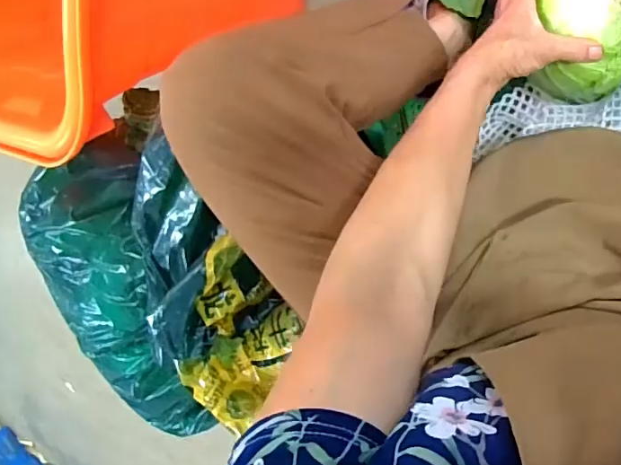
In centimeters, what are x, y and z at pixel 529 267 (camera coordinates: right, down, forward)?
(17.0, 3.0, 41.1)

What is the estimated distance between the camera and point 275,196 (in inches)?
16.22

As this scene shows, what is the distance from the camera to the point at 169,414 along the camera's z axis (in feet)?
2.771

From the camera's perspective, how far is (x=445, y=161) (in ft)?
1.283

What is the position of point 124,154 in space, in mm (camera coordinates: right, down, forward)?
(-265, -96, 740)

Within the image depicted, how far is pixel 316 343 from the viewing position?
300 mm

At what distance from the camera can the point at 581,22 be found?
0.425m

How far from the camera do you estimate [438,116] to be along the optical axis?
0.406m

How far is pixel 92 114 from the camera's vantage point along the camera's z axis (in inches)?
18.61

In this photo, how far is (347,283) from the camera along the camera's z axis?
1.107 feet

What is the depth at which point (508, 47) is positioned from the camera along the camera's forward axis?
1.397 feet
